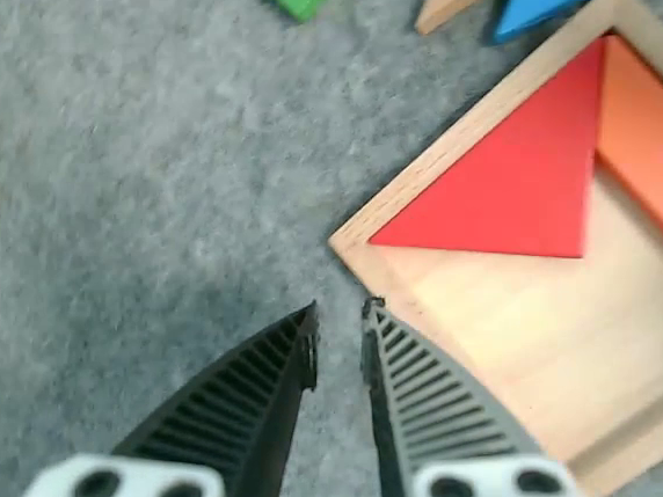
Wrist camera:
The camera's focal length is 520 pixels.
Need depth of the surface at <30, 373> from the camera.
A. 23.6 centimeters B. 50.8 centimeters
A
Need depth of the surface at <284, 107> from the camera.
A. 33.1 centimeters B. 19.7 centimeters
B
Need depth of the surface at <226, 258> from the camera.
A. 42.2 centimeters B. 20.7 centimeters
B
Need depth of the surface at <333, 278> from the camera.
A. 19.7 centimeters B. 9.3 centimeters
A
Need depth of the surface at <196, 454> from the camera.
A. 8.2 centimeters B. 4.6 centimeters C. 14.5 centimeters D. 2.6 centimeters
A
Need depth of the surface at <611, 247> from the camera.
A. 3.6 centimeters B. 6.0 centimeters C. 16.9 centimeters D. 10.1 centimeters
C
